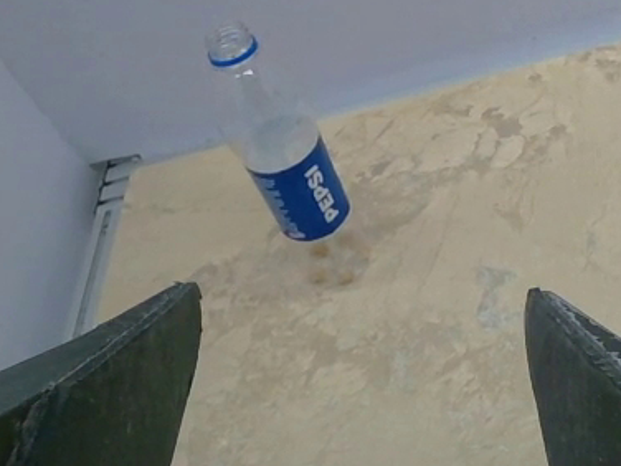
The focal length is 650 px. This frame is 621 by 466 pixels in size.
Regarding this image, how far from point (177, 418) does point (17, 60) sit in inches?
25.08

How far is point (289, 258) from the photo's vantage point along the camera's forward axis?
57.5 centimetres

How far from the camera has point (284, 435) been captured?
472 millimetres

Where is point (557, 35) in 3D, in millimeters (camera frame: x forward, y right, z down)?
(633, 256, -205)

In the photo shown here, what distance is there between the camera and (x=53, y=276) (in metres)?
0.669

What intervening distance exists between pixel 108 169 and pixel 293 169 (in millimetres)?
403

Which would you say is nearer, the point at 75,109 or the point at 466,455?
the point at 466,455

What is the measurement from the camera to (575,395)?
105 mm

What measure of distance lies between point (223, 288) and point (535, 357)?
0.464 m

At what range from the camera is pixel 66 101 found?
0.715 metres

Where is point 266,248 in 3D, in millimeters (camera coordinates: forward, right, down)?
(592, -38, 14)

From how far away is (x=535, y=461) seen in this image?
397 mm

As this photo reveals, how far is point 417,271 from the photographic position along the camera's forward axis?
0.518 m

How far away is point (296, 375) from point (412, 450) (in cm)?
10.9

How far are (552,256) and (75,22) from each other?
498 millimetres

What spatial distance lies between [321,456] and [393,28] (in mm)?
415

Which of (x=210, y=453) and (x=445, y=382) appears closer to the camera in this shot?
(x=445, y=382)

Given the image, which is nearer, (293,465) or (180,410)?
(180,410)

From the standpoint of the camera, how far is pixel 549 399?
0.123 m

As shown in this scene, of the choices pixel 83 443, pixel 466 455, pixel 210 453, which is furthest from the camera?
pixel 210 453

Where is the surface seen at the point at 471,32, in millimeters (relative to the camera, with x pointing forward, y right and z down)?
(643, 167, -208)

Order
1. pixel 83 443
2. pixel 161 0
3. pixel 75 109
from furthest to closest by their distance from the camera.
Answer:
pixel 75 109
pixel 161 0
pixel 83 443

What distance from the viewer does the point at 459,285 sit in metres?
0.497
